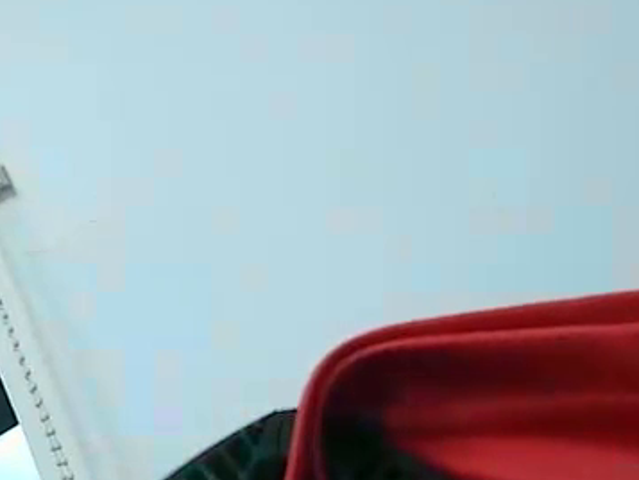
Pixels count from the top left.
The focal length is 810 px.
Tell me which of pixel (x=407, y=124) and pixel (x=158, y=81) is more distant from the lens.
Pixel (x=158, y=81)
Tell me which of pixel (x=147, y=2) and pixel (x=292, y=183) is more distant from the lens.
Pixel (x=147, y=2)
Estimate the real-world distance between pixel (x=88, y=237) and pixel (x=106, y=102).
9.2 centimetres
